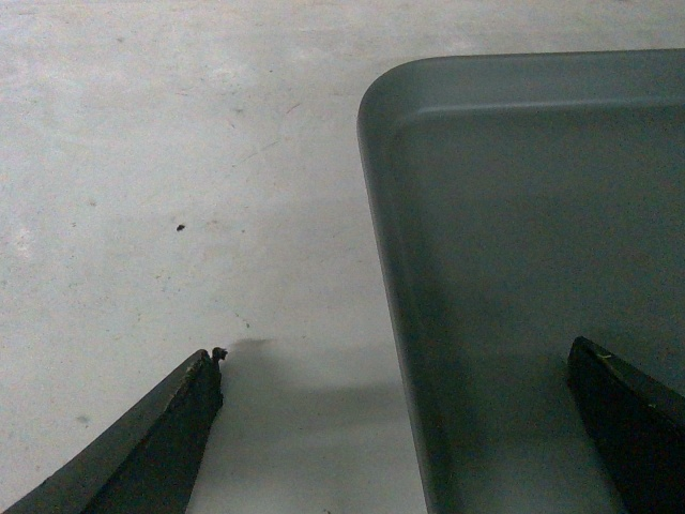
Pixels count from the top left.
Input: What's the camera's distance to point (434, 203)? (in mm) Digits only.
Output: 131
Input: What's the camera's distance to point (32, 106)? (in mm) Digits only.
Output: 153
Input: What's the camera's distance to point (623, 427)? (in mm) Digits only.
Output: 82
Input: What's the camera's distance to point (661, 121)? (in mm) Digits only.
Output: 164
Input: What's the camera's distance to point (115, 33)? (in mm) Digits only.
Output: 176
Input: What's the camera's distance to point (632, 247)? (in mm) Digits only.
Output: 127
